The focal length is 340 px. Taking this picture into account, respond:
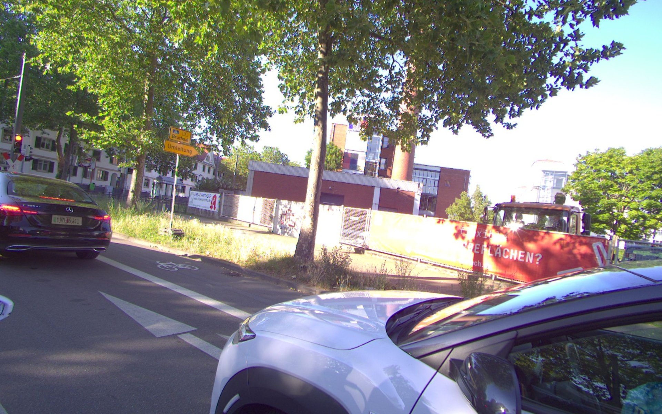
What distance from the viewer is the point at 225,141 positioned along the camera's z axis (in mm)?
18947

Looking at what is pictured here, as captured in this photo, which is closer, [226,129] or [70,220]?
[70,220]

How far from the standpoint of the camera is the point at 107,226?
6.10 metres

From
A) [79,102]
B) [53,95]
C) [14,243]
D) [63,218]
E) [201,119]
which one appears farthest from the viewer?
[79,102]

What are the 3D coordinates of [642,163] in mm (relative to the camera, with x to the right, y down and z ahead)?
(21321, -3472, 23410)

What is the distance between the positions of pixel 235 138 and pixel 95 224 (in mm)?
15932

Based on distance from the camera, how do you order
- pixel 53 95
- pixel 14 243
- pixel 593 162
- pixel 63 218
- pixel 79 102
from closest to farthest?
pixel 14 243
pixel 63 218
pixel 593 162
pixel 53 95
pixel 79 102

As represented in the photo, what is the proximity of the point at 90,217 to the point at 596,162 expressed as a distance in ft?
100

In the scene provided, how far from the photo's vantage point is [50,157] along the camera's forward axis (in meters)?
48.4

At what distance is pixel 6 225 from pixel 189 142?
21.5ft

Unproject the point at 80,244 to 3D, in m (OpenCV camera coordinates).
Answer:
(-4.29, 0.46, 5.79)

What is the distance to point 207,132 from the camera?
772 inches

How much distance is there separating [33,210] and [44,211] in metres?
0.13

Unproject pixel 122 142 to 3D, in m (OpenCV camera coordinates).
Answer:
(-9.02, -3.07, 14.64)

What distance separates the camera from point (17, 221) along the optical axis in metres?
5.10

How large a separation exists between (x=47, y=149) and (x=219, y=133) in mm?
43237

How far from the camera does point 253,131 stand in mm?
19945

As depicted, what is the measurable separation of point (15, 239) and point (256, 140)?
1420 centimetres

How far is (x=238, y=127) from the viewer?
20.4 m

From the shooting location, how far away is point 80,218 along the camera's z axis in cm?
580

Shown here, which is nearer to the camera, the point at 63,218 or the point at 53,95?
the point at 63,218

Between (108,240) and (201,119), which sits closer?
(108,240)

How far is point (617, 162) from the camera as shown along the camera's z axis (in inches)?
953
